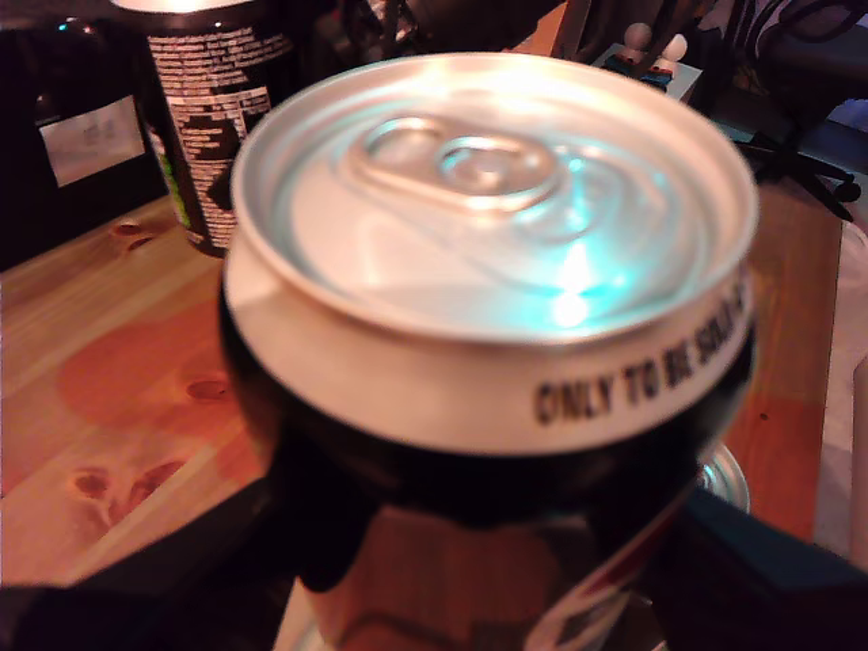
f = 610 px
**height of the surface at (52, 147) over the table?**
The surface at (52, 147) is 5.9 cm above the table.

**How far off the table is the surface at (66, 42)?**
Relative to the table, the height of the surface at (66, 42) is 10.9 cm.

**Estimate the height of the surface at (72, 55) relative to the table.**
The surface at (72, 55) is 10.2 cm above the table.

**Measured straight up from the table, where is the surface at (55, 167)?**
Measured up from the table, the surface at (55, 167) is at 4.7 cm.

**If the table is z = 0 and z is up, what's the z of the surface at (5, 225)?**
Measured up from the table, the surface at (5, 225) is at 2.7 cm.

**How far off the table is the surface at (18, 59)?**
The surface at (18, 59) is 10.7 cm above the table.

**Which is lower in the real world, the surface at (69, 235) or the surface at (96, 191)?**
The one that's lower is the surface at (69, 235).

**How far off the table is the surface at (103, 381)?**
Relative to the table, the height of the surface at (103, 381) is 0.0 cm.

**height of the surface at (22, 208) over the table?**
Relative to the table, the height of the surface at (22, 208) is 3.2 cm.

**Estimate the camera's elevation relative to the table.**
The lens's height over the table is 25.3 cm.

